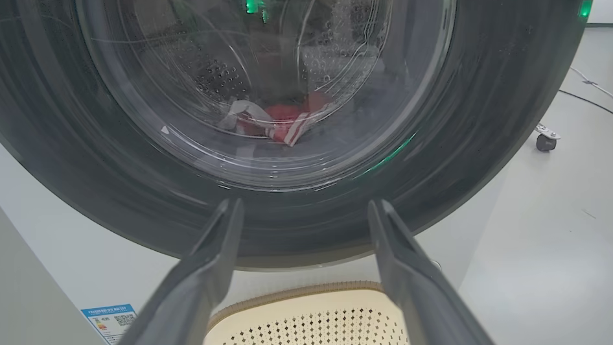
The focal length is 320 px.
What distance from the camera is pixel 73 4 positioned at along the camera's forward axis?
0.244 metres

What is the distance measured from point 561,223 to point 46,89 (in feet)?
3.182

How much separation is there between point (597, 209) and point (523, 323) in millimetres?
471

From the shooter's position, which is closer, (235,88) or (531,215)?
(235,88)

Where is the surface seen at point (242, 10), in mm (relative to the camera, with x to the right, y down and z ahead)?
(-65, -163, 321)

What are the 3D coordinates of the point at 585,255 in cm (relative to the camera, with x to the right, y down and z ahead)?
(60.0, 17.8, 64.6)

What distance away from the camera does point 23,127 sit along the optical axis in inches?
9.46

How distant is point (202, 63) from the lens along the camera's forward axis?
1.132ft

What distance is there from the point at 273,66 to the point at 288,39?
3.5cm

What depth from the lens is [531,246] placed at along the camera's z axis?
0.671 m

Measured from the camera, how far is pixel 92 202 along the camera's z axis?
287 millimetres

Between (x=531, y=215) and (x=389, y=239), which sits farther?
(x=531, y=215)

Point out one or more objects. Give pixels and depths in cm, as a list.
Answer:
- washing machine door (13, 124): 23.3 cm
- small caster (545, 139): 99.3 cm

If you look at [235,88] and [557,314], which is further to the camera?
[557,314]

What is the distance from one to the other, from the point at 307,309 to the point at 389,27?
0.366 meters

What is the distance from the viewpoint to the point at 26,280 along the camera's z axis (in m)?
0.626

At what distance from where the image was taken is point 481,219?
0.441 meters

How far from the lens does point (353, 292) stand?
0.427 m
